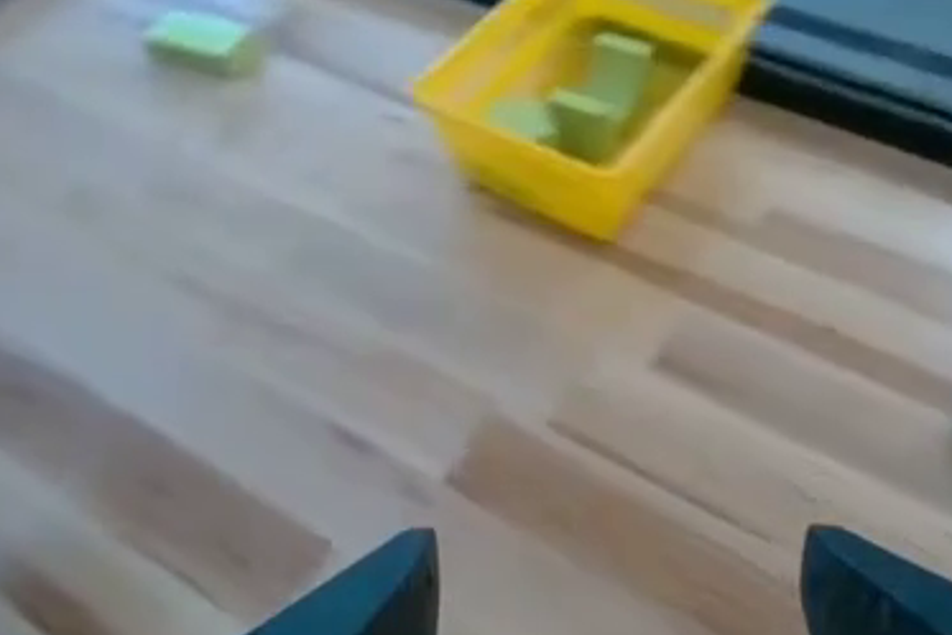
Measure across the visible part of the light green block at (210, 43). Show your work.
Actual size ≈ 7.1 cm
Opposite edges: (150, 28), (261, 56)
Size in the image = √((261 − 150)² + (56 − 28)²) = 114 px
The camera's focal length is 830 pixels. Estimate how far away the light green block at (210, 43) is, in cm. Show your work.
Depth = focal length × actual size / size in the image = 830 × 7.1 / 114 = 51.7 cm
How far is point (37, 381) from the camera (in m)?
0.384
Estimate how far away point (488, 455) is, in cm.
35.2
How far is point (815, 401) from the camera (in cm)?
35.7
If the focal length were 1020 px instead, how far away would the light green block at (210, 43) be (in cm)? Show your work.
Depth = focal length × actual size / size in the image = 1020 × 7.1 / 114 = 63.5 cm
